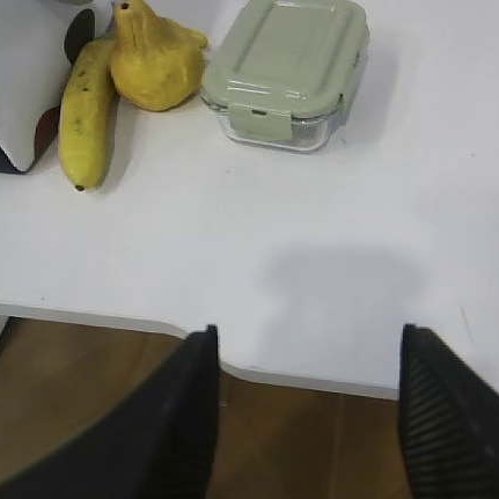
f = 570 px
The width of the banana near (87, 123) is 0.04 m.
The camera is separated from the lunch box near (287, 66) by 0.41 m.
Measured point to point, the banana near (87, 123) and the lunch box near (287, 66) are 0.15 m apart.
